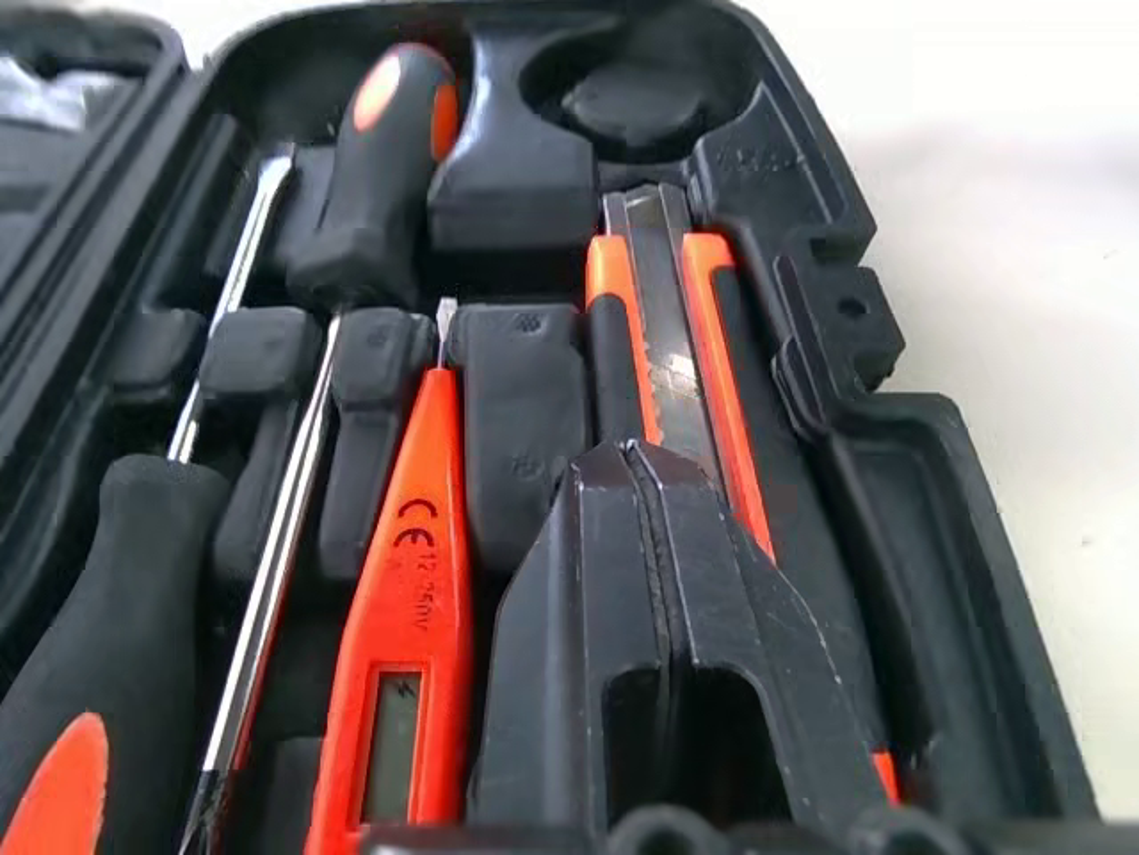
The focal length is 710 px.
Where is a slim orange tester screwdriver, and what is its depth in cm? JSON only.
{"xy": [413, 608], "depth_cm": 9.5}
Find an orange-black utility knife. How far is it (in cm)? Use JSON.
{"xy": [668, 341], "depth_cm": 12.3}
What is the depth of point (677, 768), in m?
0.061
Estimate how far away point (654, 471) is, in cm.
8.4
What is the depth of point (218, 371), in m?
0.117
